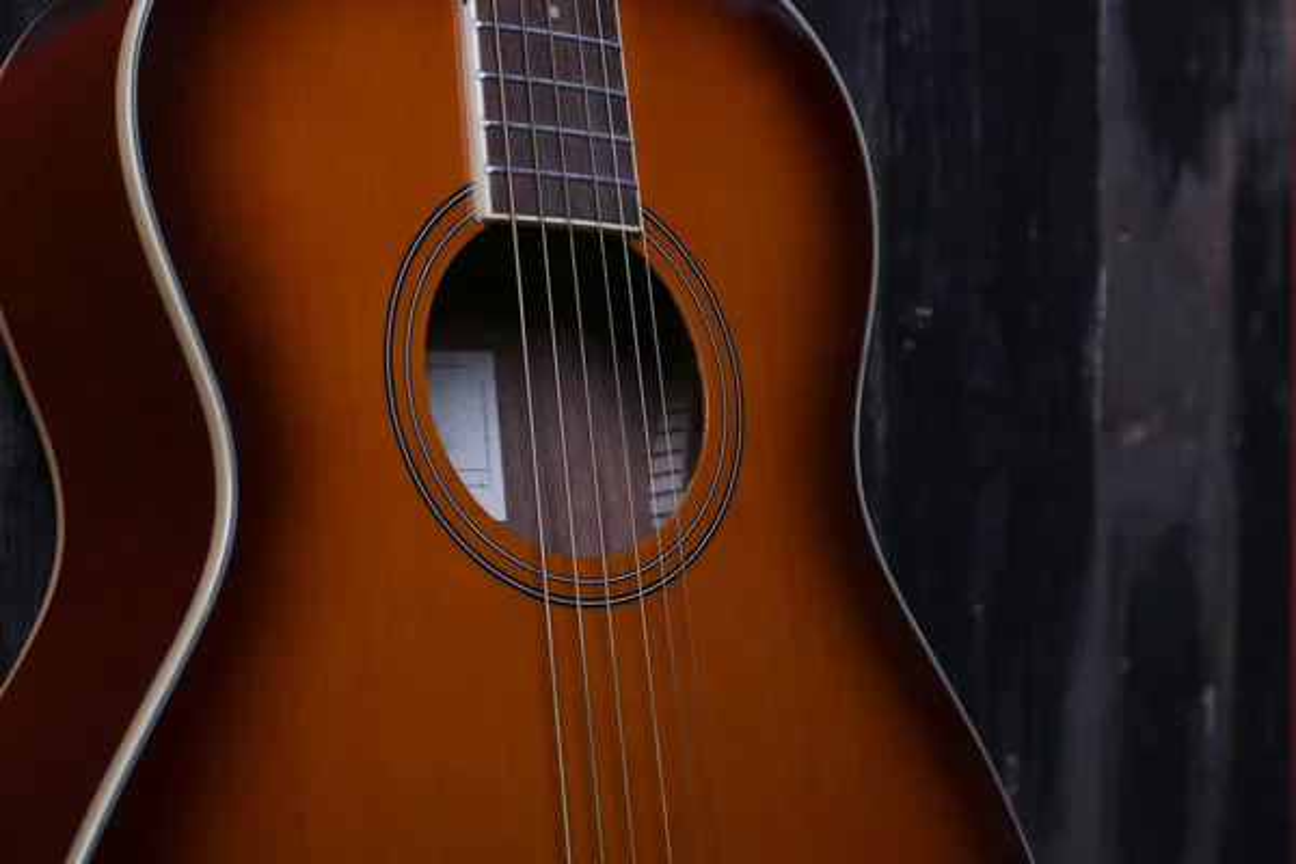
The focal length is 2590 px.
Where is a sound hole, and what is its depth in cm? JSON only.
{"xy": [569, 368], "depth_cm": 79.1}
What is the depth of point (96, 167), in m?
0.69
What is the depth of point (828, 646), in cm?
76.8
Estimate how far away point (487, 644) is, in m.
0.70
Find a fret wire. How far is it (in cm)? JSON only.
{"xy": [569, 176], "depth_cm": 75.4}
